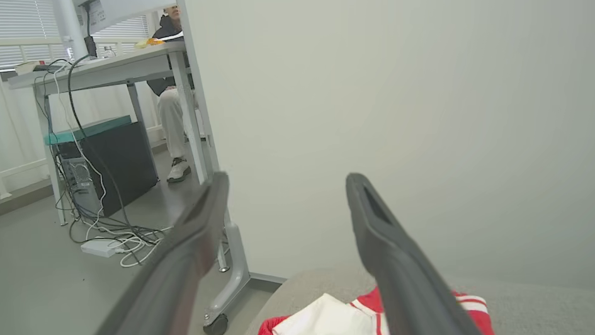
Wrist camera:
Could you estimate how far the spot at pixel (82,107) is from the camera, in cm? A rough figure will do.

210cm

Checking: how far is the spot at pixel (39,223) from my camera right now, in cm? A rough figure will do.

176cm

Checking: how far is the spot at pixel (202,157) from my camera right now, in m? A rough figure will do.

0.96m

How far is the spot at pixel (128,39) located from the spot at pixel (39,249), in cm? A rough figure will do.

164cm

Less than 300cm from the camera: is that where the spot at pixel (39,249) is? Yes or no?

Yes

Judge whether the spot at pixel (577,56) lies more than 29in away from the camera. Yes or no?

No

